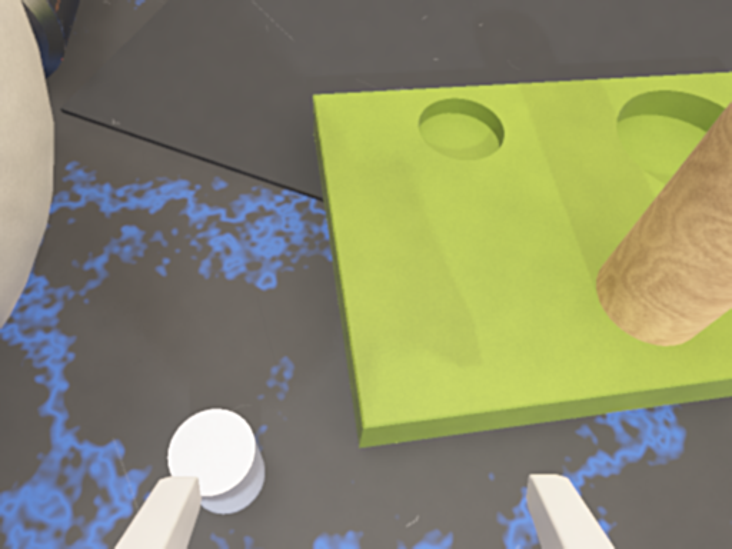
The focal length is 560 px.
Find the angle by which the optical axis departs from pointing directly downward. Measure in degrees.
32

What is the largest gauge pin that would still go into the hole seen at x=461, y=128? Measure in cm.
2.8

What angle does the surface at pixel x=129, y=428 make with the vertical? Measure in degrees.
90

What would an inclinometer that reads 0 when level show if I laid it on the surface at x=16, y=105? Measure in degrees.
84

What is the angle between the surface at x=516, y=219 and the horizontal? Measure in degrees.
0

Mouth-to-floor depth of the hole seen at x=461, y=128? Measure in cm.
0.7

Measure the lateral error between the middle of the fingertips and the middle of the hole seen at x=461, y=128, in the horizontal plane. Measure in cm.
12.0

